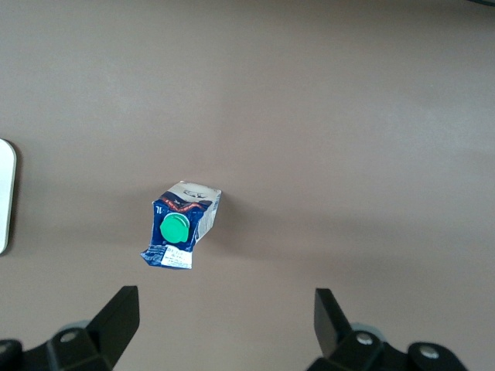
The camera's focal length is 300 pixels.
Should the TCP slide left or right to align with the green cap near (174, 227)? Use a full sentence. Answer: To line up with the green cap near (174, 227), the gripper must shift left.
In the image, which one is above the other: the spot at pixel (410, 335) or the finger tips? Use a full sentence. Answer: The finger tips appear above the spot at pixel (410, 335) in the image.
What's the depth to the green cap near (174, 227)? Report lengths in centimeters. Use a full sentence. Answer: Seen from the camera, the green cap near (174, 227) lies at a depth of 34.4 centimetres.
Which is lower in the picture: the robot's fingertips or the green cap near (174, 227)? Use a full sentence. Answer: The robot's fingertips are lower in the picture.
